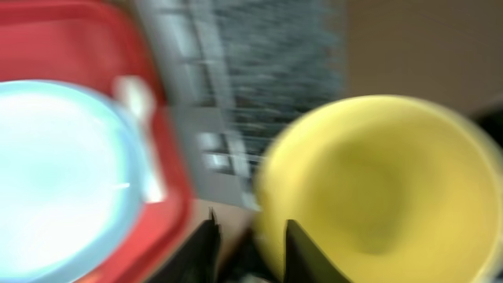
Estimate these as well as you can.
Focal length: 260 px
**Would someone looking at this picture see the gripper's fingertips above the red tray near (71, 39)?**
No.

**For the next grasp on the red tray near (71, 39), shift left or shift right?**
I'd say left.

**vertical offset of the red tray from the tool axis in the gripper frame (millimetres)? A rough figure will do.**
Shift 55 mm up to line up.

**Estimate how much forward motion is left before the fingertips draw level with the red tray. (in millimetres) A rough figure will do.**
182 mm more.

